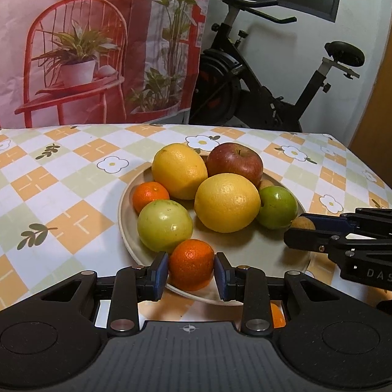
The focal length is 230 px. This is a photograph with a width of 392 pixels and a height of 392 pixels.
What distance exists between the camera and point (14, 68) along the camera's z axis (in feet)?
1.408

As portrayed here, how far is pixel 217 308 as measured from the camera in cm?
17.1

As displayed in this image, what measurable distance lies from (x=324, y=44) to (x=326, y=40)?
1.16 inches

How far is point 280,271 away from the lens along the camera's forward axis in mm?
195

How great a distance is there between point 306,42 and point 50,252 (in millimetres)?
1508

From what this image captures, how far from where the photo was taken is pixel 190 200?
25.3 centimetres

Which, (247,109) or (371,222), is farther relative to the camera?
(247,109)

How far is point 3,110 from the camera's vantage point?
1.532ft

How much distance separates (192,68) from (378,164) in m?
1.013

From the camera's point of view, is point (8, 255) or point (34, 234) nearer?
point (8, 255)

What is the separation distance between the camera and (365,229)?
6.93 inches

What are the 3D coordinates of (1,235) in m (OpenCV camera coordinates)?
(-0.208, 0.041, 0.178)

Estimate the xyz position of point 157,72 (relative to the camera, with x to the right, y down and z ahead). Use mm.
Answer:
(-174, -576, 946)

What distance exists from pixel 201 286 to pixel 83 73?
80.8 centimetres

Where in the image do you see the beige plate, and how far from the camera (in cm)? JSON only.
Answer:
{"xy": [125, 210], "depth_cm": 21.0}

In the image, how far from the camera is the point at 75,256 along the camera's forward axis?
0.606 ft

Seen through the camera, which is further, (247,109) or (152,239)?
(247,109)

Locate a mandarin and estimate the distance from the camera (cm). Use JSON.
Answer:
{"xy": [192, 267], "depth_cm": 14.2}

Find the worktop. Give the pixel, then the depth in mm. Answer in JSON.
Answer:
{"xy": [40, 186], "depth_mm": 245}

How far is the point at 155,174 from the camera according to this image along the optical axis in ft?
0.774
